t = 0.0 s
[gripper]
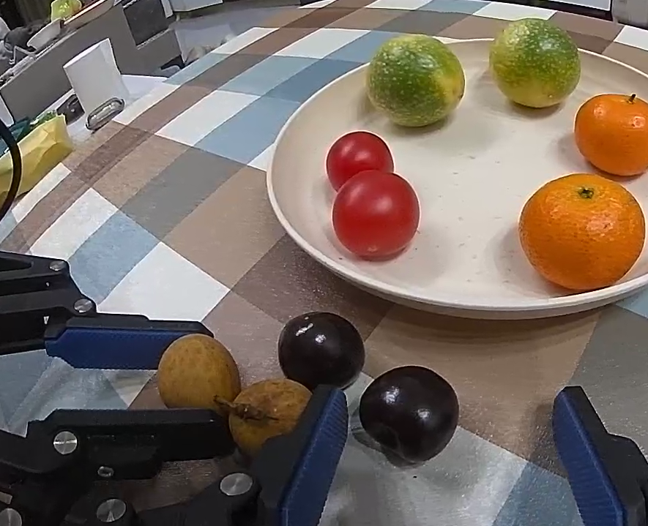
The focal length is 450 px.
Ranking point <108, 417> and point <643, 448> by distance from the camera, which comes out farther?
Point <108, 417>.
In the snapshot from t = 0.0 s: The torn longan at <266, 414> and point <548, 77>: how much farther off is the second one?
71 mm.
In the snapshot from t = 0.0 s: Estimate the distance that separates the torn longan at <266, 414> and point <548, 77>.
194 mm.
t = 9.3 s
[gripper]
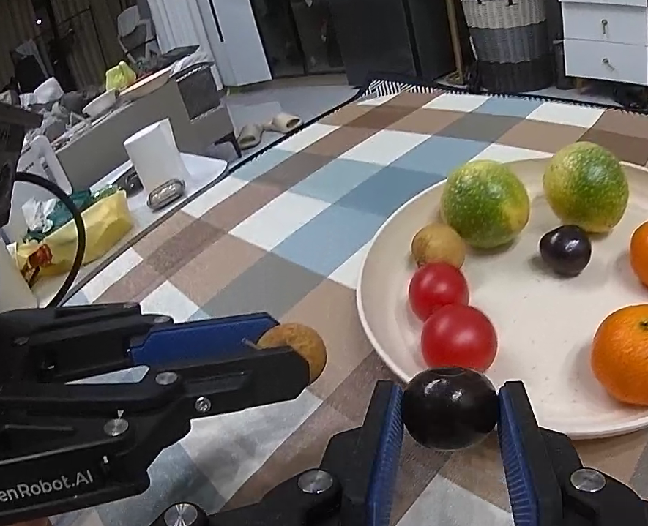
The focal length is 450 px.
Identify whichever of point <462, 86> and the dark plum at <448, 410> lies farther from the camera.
Point <462, 86>.
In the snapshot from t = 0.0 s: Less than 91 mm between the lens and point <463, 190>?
No.
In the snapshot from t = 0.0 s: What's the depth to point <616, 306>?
130 mm.
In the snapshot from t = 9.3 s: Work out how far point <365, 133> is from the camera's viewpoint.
460 mm.
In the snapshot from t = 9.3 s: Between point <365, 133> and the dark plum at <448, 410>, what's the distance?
394 mm.
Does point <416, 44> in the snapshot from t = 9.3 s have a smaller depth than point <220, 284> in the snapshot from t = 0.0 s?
No.
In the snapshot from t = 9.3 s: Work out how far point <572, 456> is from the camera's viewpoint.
77 mm.
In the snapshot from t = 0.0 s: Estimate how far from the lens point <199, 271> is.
204 mm.
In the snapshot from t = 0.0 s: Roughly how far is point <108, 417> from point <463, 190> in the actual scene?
162 mm.
